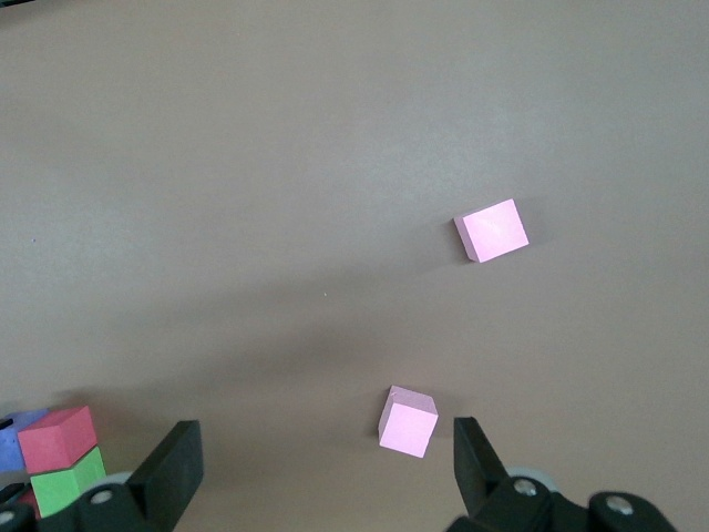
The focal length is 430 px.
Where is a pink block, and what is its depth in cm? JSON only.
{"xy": [410, 416], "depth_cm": 54.1}
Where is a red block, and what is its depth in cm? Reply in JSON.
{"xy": [62, 437], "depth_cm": 56.7}
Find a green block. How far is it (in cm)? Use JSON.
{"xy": [58, 488], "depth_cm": 58.0}
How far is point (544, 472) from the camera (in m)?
0.60
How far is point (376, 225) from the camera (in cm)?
57.5
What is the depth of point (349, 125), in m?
0.56
